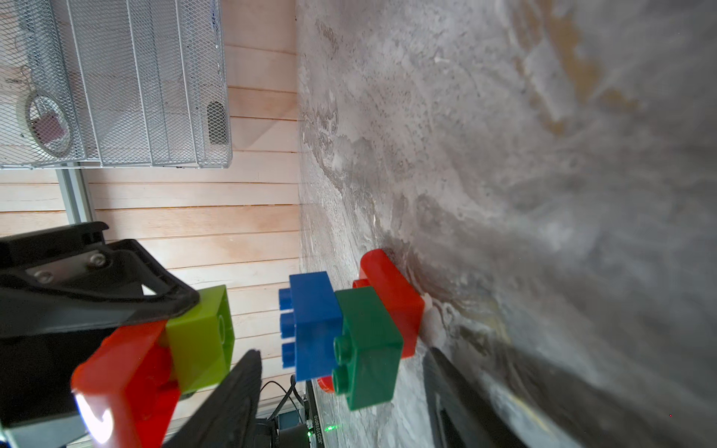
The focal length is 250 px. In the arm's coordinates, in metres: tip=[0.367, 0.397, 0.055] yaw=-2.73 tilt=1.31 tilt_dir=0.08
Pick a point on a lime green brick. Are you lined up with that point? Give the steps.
Lime green brick: pixel (202, 337)
Going straight down, the gripper lands at: (346, 363)
Error right in the picture ≈ -0.018 m
Error up in the picture ≈ 0.008 m
Picture right, in the arm's axes = (cos(yaw), sin(yaw)) = (cos(-2.73), sin(-2.73)) = (-0.916, -0.400)
Picture up, in the arm's axes = (-sin(yaw), cos(yaw)) = (0.400, -0.916)
Move = error right × picture right + error up × picture up = -0.018 × (-0.916, -0.400) + 0.008 × (0.400, -0.916) = (0.020, 0.000) m
New position = tip + move = (0.367, 0.397) + (0.020, 0.000) = (0.387, 0.397) m
Length of the move = √(0.020² + 0.000²) = 0.02000 m
Lined up (within 0.02 m)? 0.02000 ≥ 0.02, so no
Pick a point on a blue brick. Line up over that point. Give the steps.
Blue brick: pixel (310, 326)
Going straight down, the gripper lands at: (346, 363)
Error right in the picture ≈ -0.006 m
Error up in the picture ≈ 0.013 m
Picture right, in the arm's axes = (cos(yaw), sin(yaw)) = (cos(-2.73), sin(-2.73)) = (-0.916, -0.400)
Picture up, in the arm's axes = (-sin(yaw), cos(yaw)) = (0.400, -0.916)
Move = error right × picture right + error up × picture up = -0.006 × (-0.916, -0.400) + 0.013 × (0.400, -0.916) = (0.011, -0.010) m
New position = tip + move = (0.367, 0.397) + (0.011, -0.010) = (0.378, 0.387) m
Length of the move = √(0.011² + (-0.010)²) = 0.015 m
Already lined up (within 0.02 m)? 0.015 < 0.02, so yes
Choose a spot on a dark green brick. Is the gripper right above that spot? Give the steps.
Dark green brick: pixel (368, 349)
Going straight down, the gripper lands at: (346, 363)
Error right in the picture ≈ 0.009 m
Error up in the picture ≈ 0.010 m
Picture right, in the arm's axes = (cos(yaw), sin(yaw)) = (cos(-2.73), sin(-2.73)) = (-0.916, -0.400)
Picture up, in the arm's axes = (-sin(yaw), cos(yaw)) = (0.400, -0.916)
Move = error right × picture right + error up × picture up = 0.009 × (-0.916, -0.400) + 0.010 × (0.400, -0.916) = (-0.004, -0.013) m
New position = tip + move = (0.367, 0.397) + (-0.004, -0.013) = (0.363, 0.384) m
Length of the move = √((-0.004)² + (-0.013)²) = 0.014 m
Lined up (within 0.02 m)? 0.014 < 0.02, so yes
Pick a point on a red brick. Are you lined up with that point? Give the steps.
Red brick: pixel (391, 295)
Going straight down, the gripper lands at: (346, 363)
Error right in the picture ≈ -0.016 m (measured in the arm's xy plane; from this camera angle, the point appears right of the landing spot)
Error up in the picture ≈ 0.017 m
Picture right, in the arm's axes = (cos(yaw), sin(yaw)) = (cos(-2.73), sin(-2.73)) = (-0.916, -0.400)
Picture up, in the arm's axes = (-sin(yaw), cos(yaw)) = (0.400, -0.916)
Move = error right × picture right + error up × picture up = -0.016 × (-0.916, -0.400) + 0.017 × (0.400, -0.916) = (0.021, -0.009) m
New position = tip + move = (0.367, 0.397) + (0.021, -0.009) = (0.388, 0.388) m
Length of the move = √(0.021² + (-0.009)²) = 0.023 m
Lined up (within 0.02 m)? 0.023 ≥ 0.02, so no
